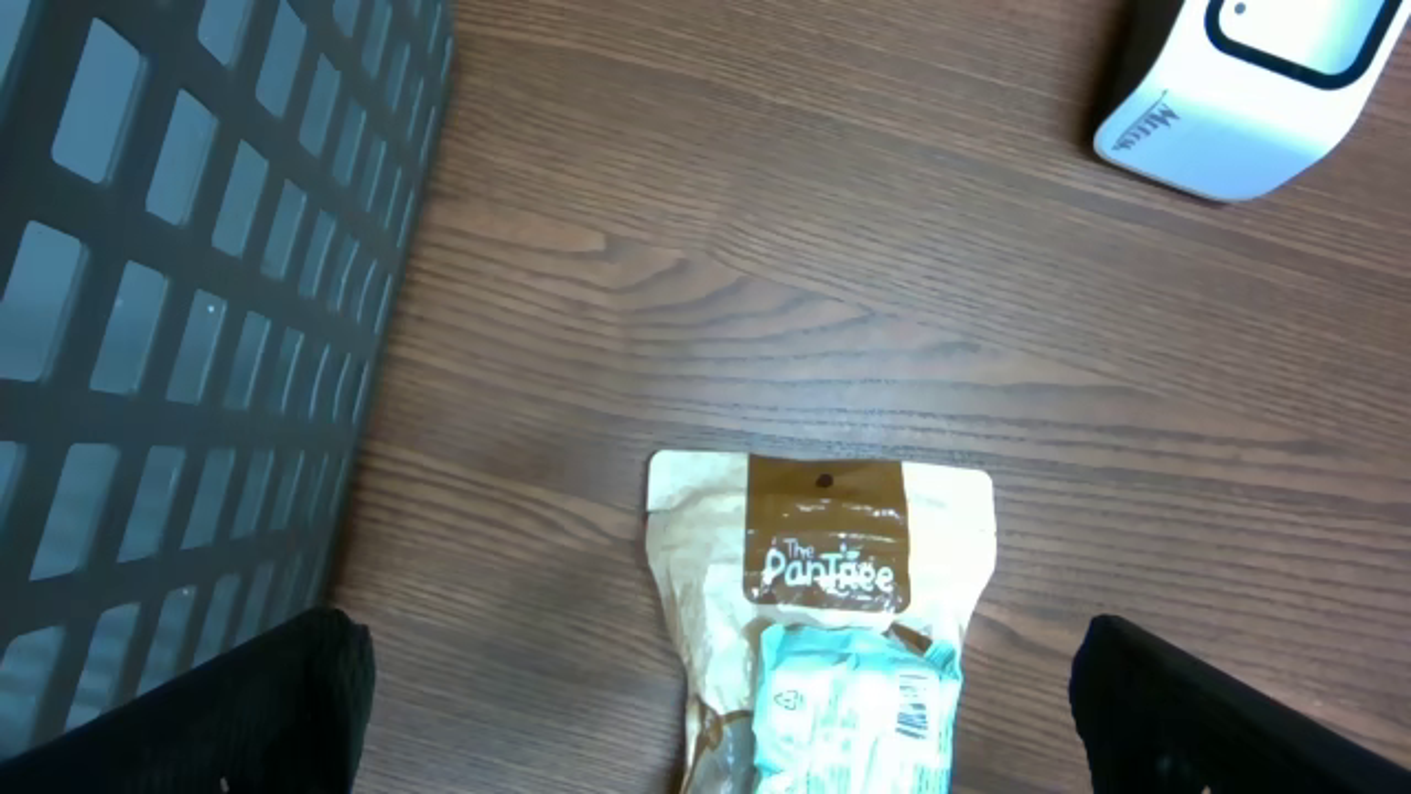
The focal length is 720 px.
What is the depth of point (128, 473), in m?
0.148
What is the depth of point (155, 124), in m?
0.135
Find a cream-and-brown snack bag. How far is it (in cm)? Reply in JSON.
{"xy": [825, 552], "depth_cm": 29.7}
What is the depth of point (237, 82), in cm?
15.7
